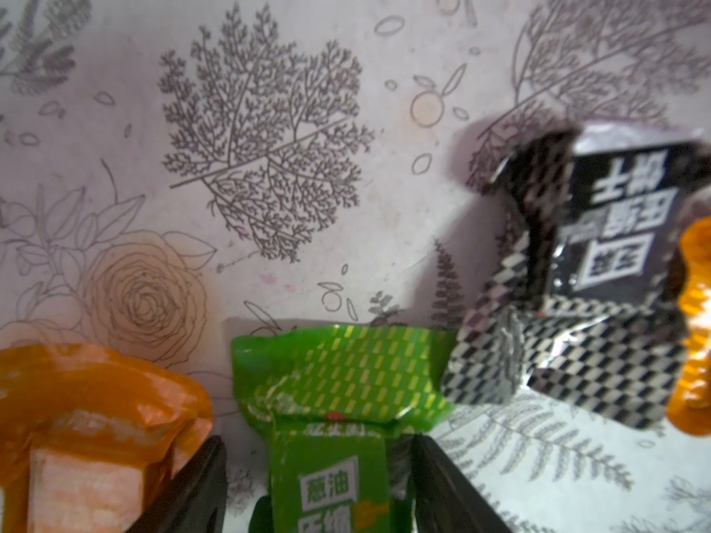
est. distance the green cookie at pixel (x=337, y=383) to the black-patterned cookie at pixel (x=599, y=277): 2.8in
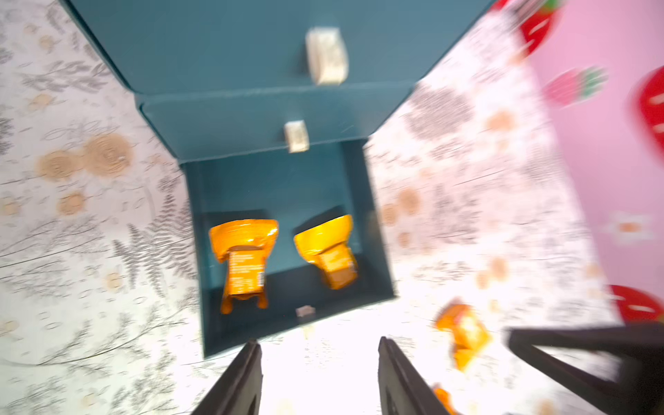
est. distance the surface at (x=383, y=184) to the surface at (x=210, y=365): 11.2in
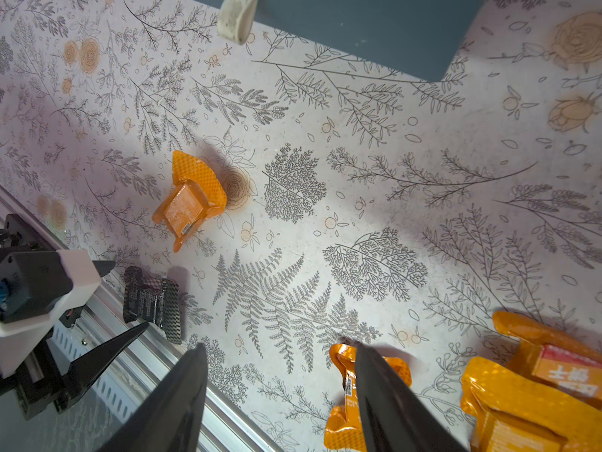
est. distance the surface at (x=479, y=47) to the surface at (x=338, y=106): 3.7in
